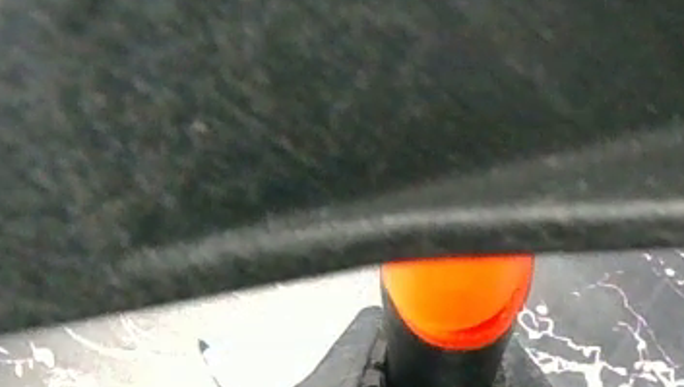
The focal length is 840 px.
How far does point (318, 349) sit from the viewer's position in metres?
0.379

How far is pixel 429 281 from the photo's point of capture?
0.088 metres

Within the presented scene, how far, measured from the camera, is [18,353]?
37.0 cm

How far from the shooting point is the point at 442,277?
8.7 centimetres

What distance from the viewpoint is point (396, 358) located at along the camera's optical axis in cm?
10.5

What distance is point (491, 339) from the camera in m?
0.096

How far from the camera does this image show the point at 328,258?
0.048m

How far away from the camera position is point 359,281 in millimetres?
395

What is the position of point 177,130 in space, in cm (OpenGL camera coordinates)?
(-0.8, 0.3, -4.2)

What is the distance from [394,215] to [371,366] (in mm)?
72

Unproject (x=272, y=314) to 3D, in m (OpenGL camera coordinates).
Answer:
(-0.030, -0.055, -0.384)

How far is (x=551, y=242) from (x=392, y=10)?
1.7cm

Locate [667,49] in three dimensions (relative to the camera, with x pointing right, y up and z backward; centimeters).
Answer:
(2.0, 0.9, -4.9)

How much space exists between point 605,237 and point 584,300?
1.204ft

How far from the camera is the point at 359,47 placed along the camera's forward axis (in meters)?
0.043

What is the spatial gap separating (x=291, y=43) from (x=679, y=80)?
2.5cm

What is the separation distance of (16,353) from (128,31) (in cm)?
36.3
